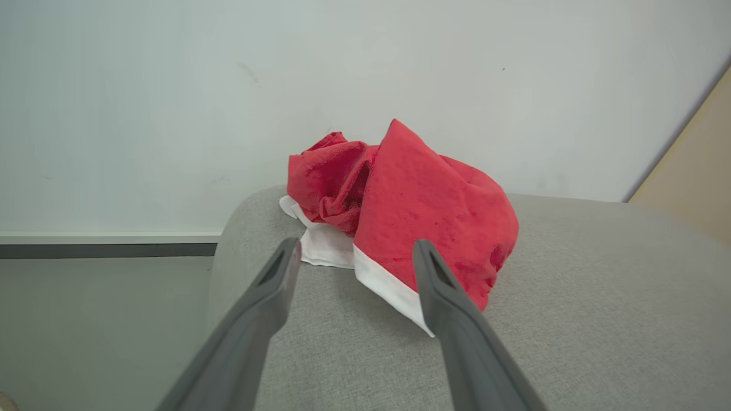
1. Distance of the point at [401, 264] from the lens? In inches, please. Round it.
8 inches
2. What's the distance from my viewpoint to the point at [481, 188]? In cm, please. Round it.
22 centimetres
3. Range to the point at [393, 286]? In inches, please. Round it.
8 inches
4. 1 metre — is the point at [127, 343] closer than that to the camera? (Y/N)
Y
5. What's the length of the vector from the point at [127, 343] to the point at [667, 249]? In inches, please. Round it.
36 inches
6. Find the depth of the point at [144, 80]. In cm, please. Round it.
48 centimetres
